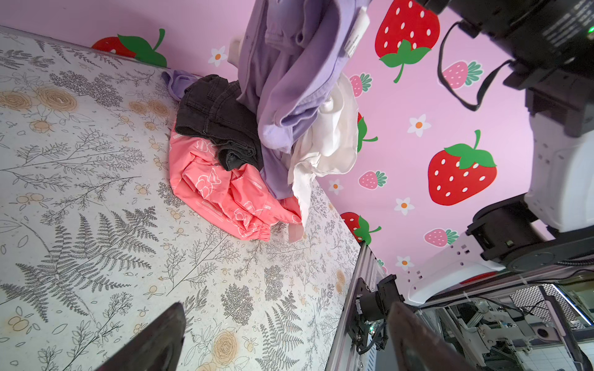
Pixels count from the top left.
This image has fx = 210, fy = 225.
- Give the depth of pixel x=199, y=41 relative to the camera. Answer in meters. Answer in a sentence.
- The z-distance from the camera to pixel x=199, y=41 is 0.506 m.
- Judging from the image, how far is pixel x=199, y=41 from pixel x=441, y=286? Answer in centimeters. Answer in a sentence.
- The segment joining pixel x=199, y=41 and pixel x=441, y=286 has a length of 75.2 cm.
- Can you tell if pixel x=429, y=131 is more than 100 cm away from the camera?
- No
